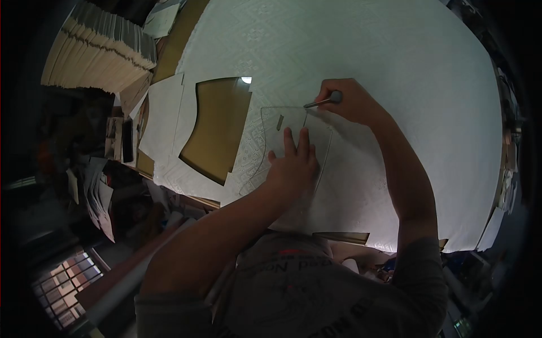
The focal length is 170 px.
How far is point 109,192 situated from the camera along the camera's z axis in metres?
0.779

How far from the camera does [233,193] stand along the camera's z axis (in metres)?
0.429

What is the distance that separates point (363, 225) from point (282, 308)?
29.6cm

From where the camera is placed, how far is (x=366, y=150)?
0.358 m

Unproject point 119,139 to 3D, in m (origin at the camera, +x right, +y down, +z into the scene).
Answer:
(-0.607, -0.103, 0.507)

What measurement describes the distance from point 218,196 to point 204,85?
30.4 cm

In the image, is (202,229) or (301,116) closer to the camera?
(202,229)

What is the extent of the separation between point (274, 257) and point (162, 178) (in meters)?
0.397

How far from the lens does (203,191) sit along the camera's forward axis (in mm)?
445

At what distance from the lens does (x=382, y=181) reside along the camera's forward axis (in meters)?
0.360

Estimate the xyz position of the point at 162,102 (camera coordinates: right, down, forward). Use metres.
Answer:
(-0.328, -0.192, 0.440)

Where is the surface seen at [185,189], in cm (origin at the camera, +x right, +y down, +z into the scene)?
(-23.8, 7.2, 45.5)

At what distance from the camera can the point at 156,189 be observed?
154.1cm

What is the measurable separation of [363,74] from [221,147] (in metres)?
0.401

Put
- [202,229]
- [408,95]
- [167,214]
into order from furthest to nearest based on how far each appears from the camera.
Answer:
[167,214] > [408,95] > [202,229]

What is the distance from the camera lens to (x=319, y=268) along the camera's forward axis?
0.913 ft

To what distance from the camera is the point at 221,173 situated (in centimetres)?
42.6

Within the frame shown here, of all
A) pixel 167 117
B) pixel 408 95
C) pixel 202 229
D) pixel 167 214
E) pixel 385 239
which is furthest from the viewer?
pixel 167 214

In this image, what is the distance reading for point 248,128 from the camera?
40.5cm

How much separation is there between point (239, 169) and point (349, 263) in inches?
57.41

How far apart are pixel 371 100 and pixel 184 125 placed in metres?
0.455
